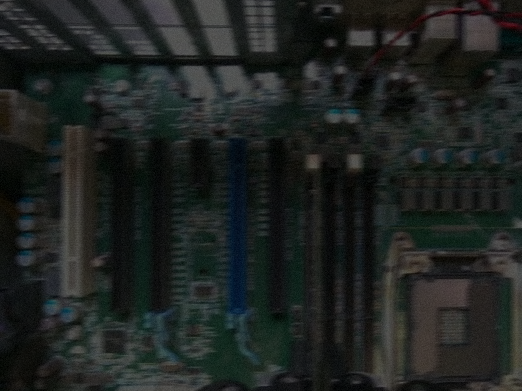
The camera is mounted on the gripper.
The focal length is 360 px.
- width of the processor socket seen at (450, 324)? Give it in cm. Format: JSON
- {"answer_cm": 4.8}
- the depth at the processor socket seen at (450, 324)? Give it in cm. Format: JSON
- {"answer_cm": 19.2}
